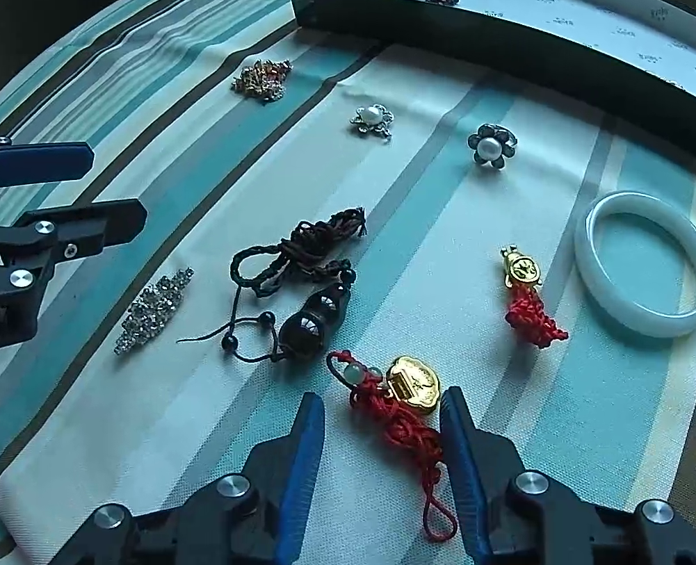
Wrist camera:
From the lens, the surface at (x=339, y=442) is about 13 cm away.
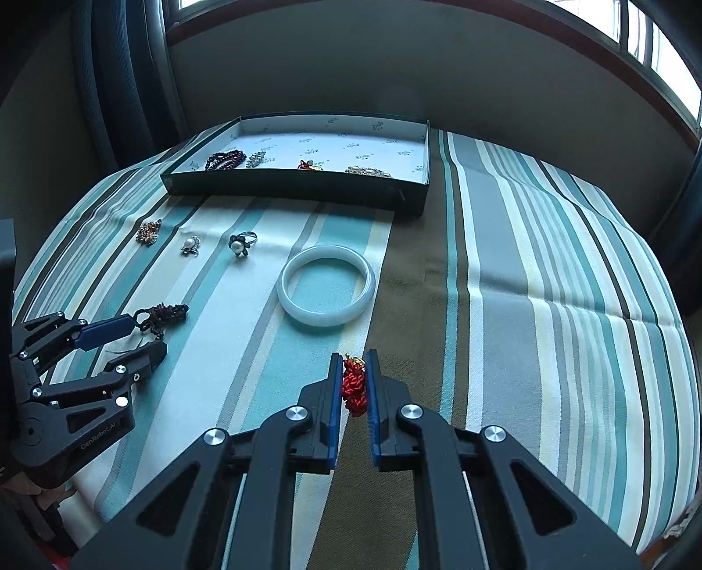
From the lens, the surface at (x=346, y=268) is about 21 cm away.
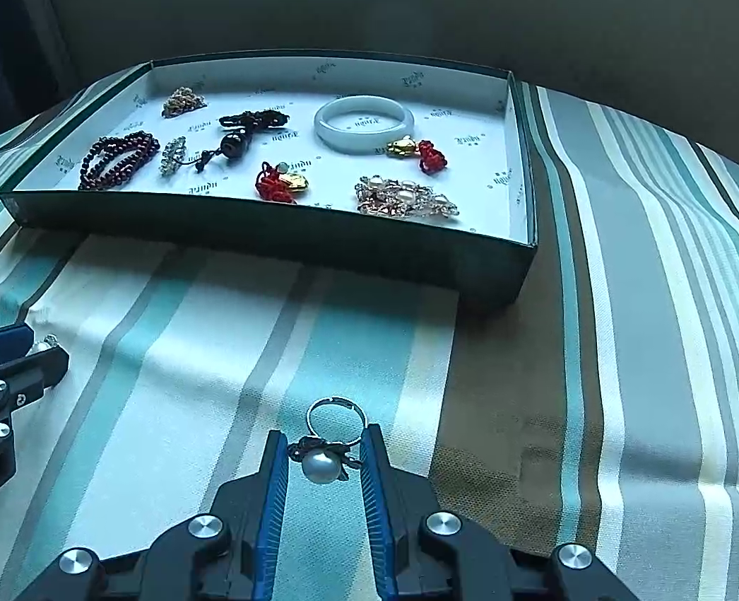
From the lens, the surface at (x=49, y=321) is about 18 cm away.
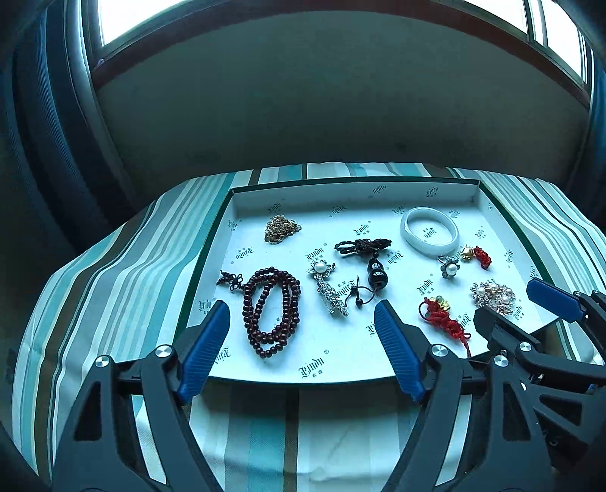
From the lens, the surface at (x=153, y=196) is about 71 cm away.
